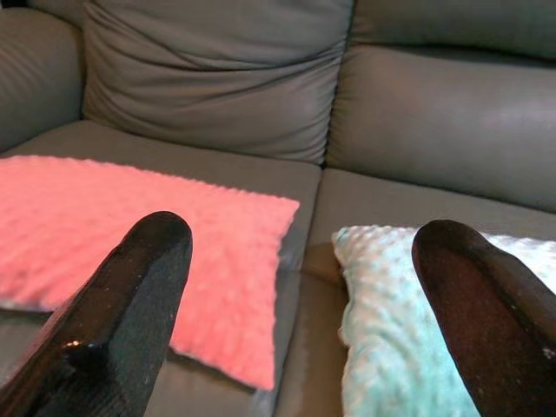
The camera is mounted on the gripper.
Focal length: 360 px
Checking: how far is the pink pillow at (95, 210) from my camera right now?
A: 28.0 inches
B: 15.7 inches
B: 15.7 inches
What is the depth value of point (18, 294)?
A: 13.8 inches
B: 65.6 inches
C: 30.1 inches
A: 13.8 inches
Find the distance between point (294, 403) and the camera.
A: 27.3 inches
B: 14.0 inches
B: 14.0 inches
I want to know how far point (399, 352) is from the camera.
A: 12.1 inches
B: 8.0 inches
A: 12.1 inches
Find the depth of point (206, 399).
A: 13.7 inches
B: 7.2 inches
A: 13.7 inches
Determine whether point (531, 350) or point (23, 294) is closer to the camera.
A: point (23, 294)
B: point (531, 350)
B: point (531, 350)
